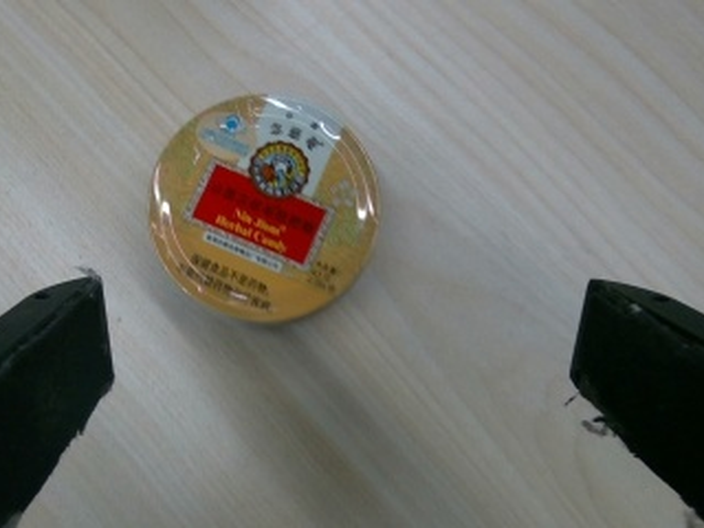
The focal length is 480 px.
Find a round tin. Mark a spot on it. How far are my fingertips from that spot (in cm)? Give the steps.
Where the fingertips would meet: at (336, 291), depth ≈ 11.2 cm
Round tin: at (265, 203), depth ≈ 14.1 cm
Ahead = object depth - fingertip depth = 14.1 - 11.2 = 2.9 cm
Right of the fingertips ≈ -1.9 cm
Down from the fingertips ≈ -2.4 cm
Distance = sqrt(ahead^2 + right^2 + down^2) = sqrt(2.9^2 + (-1.9)^2 + (-2.4)^2) = 4.2 cm
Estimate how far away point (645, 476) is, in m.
0.158
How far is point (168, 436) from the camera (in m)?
0.154
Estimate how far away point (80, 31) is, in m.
0.173
